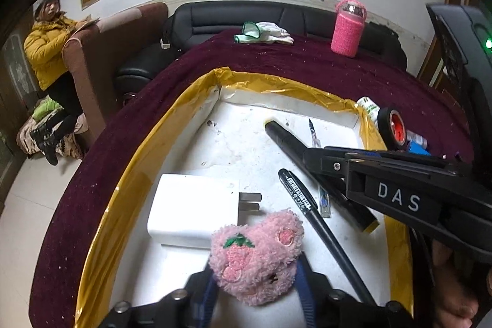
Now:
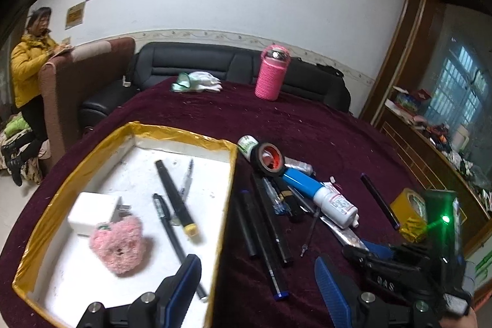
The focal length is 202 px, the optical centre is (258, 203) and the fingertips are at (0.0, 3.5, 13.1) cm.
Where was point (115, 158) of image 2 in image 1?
[199, 117]
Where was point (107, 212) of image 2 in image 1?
[229, 210]
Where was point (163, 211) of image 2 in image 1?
[305, 197]
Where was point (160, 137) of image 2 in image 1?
[262, 89]
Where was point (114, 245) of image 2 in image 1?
[268, 274]
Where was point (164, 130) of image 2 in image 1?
[268, 79]
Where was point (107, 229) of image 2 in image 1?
[248, 245]
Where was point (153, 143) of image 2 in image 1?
[251, 96]
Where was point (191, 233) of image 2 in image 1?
[369, 232]
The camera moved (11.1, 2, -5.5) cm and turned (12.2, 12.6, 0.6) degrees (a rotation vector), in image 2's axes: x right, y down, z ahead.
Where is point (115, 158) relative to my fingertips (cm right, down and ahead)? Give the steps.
Same point in image 1: (199, 117)
Lens distortion: too large to triangulate
Depth by eye: about 24.0 cm
Right of the camera: about -21.3 cm
Down from the camera: about -6.8 cm
Offset = (right, down, depth) - fingertips = (-21.3, -6.8, 24.0) - (0.0, 3.5, 13.1) = (-21.3, -10.3, 10.9) cm
Would closing now pinch that exact spot? no
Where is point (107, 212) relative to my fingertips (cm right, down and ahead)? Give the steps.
Same point in image 1: (229, 210)
Lens distortion: too large to triangulate
Depth by eye: about 16.5 cm
Right of the camera: about -15.4 cm
Down from the camera: about 0.9 cm
Offset = (right, down, depth) - fingertips = (-15.4, 0.9, 16.5) - (0.0, 3.5, 13.1) = (-15.4, -2.6, 3.4) cm
Would closing now pinch that exact spot? no
